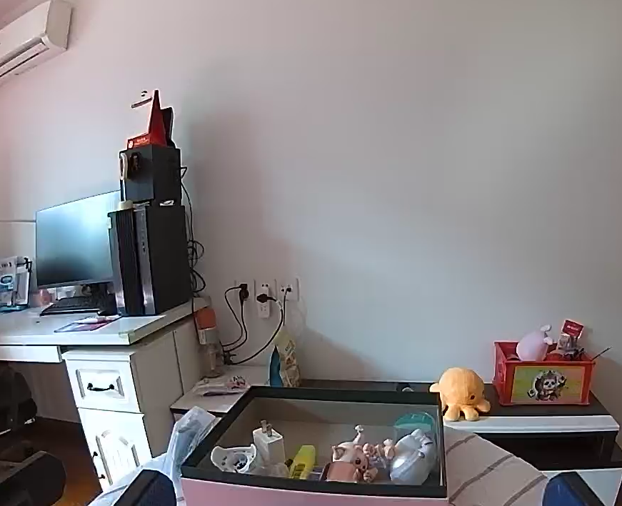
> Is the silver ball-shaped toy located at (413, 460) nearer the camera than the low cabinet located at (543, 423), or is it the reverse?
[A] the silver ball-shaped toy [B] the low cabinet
[A] the silver ball-shaped toy
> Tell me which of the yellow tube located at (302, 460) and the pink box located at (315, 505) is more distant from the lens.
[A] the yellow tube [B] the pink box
[A] the yellow tube
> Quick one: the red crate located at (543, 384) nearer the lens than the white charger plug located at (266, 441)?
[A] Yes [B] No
[B] No
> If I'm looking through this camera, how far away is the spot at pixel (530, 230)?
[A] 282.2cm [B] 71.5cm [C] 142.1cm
[C] 142.1cm
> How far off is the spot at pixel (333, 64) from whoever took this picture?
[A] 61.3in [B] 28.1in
[A] 61.3in
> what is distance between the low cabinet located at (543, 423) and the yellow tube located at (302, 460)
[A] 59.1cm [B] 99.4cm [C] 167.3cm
[B] 99.4cm
